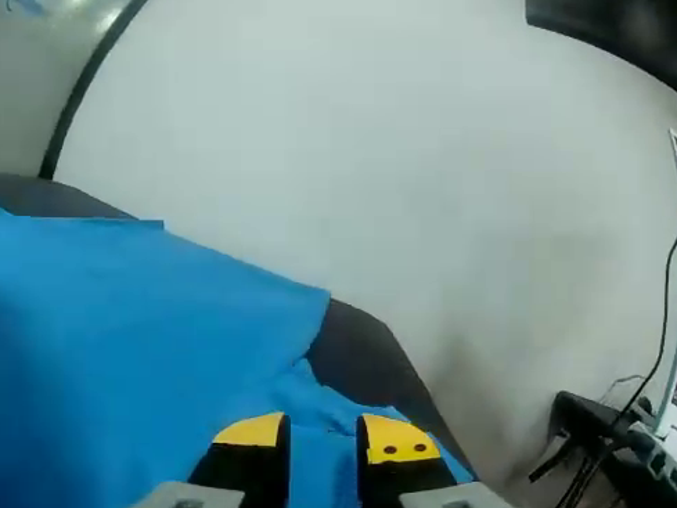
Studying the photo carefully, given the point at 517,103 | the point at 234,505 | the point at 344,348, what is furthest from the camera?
the point at 517,103

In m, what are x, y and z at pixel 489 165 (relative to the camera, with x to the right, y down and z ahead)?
(0.386, -0.234, 0.659)

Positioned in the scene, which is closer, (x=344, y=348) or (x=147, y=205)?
(x=344, y=348)

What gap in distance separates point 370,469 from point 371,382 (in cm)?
24.2

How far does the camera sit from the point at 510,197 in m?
0.660

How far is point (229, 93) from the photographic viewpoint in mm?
667

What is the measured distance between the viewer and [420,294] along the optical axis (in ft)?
2.232

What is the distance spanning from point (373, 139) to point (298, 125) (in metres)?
0.184

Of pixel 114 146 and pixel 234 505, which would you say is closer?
pixel 234 505

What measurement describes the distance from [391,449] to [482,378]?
0.773m

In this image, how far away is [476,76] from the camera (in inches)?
25.59

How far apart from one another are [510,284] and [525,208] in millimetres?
207

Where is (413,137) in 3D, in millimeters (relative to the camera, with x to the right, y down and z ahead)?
(183, -287, 663)

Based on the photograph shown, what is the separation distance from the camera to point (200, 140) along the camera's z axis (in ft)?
2.210

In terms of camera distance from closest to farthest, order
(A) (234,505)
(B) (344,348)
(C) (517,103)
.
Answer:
(A) (234,505), (B) (344,348), (C) (517,103)

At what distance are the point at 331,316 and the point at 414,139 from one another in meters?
0.467

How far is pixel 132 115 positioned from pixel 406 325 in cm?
101.0

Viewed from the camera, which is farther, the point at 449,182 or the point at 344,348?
the point at 449,182

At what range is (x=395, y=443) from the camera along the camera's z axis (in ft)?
0.258

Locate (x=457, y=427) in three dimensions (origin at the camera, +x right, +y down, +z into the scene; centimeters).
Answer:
(35.8, 49.7, 69.9)

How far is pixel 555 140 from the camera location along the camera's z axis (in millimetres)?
645

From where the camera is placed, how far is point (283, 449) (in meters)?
0.073

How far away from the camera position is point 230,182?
2.220ft
